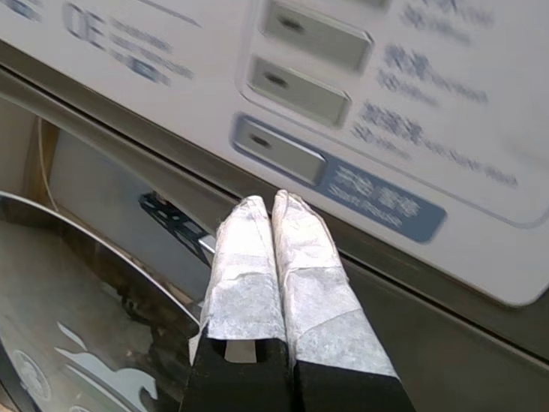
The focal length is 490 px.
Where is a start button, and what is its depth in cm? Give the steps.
Position in the image: (278, 157)
Edge pixels: (235, 131), (322, 174)
Apparent size = sqrt((322 - 235)**2 + (174 - 131)**2) = 97 px
Physical size ~ 3.0 cm
Distance = focal length * physical size / apparent size = 490 * 3.0 / 97 = 15.2 cm
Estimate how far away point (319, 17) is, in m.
0.120
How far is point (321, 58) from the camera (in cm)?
12.5
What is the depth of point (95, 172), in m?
0.220
